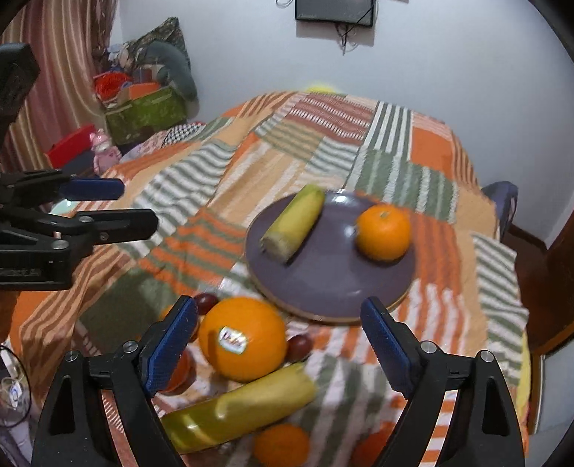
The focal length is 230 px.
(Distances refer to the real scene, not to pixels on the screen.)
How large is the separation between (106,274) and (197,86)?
5.169 feet

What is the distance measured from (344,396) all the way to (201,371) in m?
0.115

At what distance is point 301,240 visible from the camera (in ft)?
0.790

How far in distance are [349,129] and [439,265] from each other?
1.183 feet

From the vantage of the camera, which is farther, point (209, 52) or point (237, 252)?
point (209, 52)

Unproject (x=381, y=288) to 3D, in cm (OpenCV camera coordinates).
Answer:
(9.4, 5.3, 20.9)

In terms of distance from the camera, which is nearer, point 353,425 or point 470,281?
point 353,425

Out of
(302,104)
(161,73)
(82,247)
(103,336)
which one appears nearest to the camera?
(82,247)

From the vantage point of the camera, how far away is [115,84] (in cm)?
97.8

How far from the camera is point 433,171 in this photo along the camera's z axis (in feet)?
1.245

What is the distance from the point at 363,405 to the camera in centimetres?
13.4

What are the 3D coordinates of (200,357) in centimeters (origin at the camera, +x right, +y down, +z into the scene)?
(-7.1, 10.2, 16.1)

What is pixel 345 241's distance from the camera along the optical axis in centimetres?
26.2

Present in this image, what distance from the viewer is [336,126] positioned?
46.5 cm

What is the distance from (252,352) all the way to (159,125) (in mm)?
1574

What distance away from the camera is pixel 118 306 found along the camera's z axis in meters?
0.183

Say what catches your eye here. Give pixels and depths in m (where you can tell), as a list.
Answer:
- orange (383,233): 0.218 m
- dark purple plate (322,287): 0.218 m
- screen (334,8)
- yellow banana (237,410): 0.112 m

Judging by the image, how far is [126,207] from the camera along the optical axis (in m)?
0.304
